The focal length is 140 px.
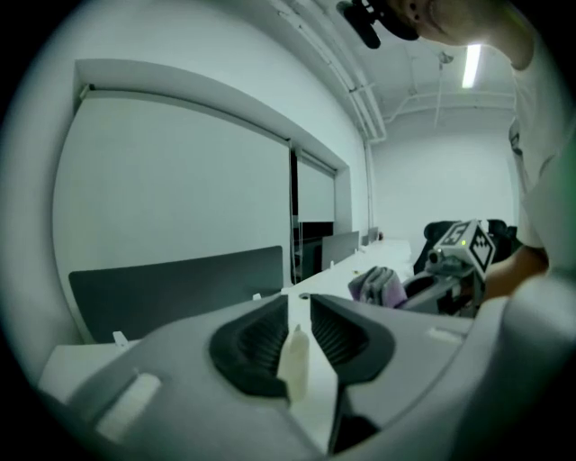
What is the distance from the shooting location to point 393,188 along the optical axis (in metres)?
2.181

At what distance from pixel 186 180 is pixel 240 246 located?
41.6 centimetres

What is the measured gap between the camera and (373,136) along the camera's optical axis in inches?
82.18

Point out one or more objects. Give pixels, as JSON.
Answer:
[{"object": "drink container", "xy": [293, 360]}]

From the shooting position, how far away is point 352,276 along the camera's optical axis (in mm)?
826

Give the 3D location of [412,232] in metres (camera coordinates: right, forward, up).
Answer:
(2.151, 1.992, -0.067)

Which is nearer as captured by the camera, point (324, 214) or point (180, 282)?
point (180, 282)

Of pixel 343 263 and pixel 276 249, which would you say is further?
pixel 343 263

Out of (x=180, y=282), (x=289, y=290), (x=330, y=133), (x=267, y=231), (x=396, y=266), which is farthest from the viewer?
(x=330, y=133)

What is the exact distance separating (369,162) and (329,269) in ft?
7.594

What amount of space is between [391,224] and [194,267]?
9.434ft

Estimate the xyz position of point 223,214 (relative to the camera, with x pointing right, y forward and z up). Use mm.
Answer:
(-344, 629, 71)

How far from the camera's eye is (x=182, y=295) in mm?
341

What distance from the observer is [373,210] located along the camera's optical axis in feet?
7.497

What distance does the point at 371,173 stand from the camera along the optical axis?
2253 mm

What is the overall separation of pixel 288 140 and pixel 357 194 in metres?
1.144

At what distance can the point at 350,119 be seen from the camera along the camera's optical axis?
1775 millimetres

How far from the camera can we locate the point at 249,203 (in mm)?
736
